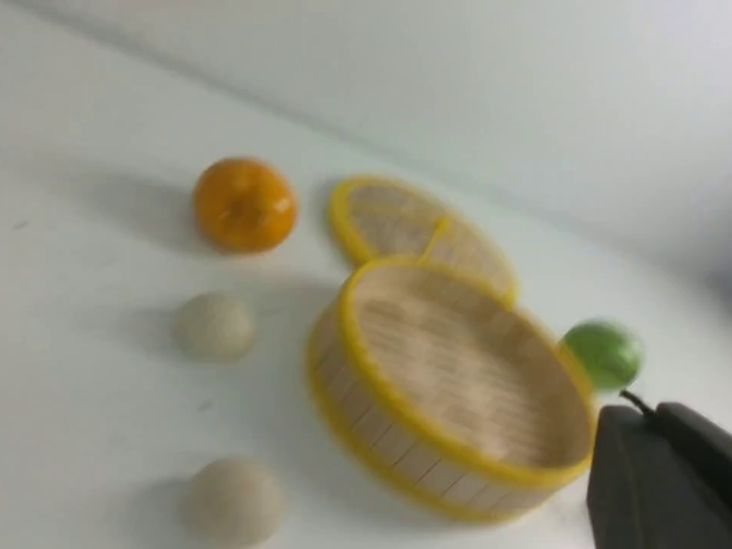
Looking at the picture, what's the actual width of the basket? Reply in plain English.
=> 19 centimetres wide.
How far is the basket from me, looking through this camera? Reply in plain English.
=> I'd estimate 41 centimetres.
